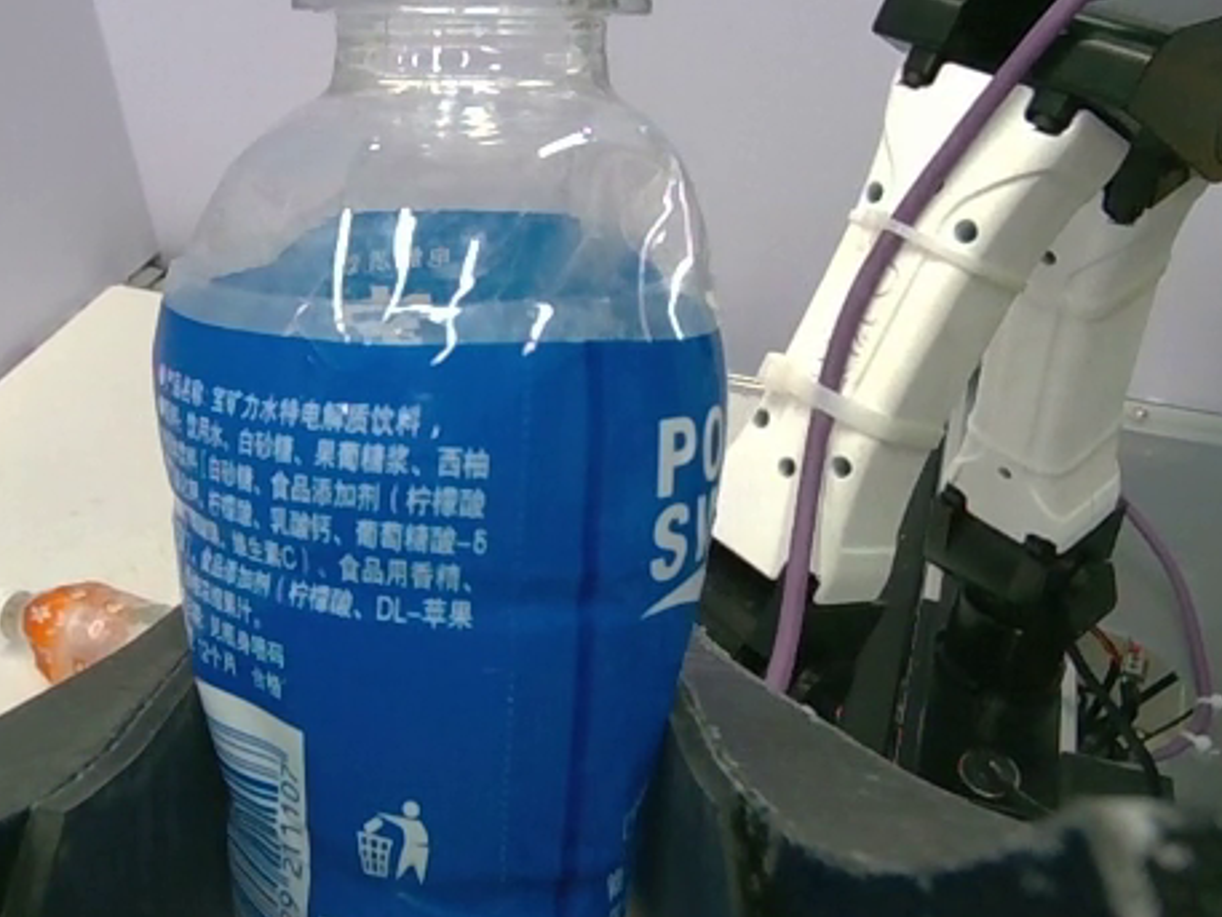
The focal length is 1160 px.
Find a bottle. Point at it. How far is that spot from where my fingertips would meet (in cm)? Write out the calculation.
Where the fingertips would meet: at (445, 584), depth ≈ 14.9 cm
Bottle: at (439, 383), depth ≈ 7.9 cm
Ahead = object depth - fingertip depth = 7.9 - 14.9 = -7.0 cm
Right of the fingertips ≈ 0.2 cm
Down from the fingertips ≈ -2.2 cm
Distance = √(ahead² + right² + down²) = √((-7.0)² + 0.2² + (-2.2)²) = 7.3 cm
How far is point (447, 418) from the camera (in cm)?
8.0
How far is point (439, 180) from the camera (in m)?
0.085
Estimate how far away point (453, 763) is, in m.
0.089
